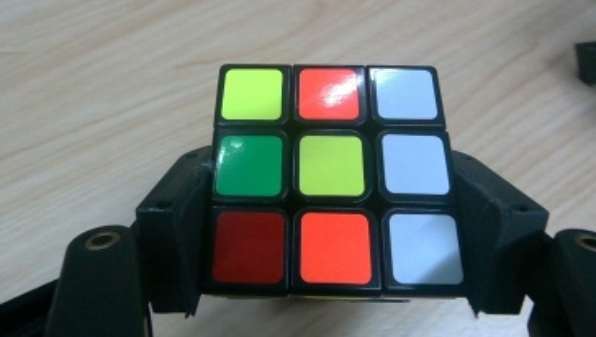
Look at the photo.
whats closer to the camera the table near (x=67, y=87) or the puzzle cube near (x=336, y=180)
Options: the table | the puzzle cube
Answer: the puzzle cube
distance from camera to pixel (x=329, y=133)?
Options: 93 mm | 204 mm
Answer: 93 mm
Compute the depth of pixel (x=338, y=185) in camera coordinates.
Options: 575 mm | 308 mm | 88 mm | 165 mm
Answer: 88 mm
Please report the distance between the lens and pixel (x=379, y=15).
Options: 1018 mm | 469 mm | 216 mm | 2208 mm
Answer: 216 mm
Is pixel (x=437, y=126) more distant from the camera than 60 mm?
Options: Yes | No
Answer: Yes
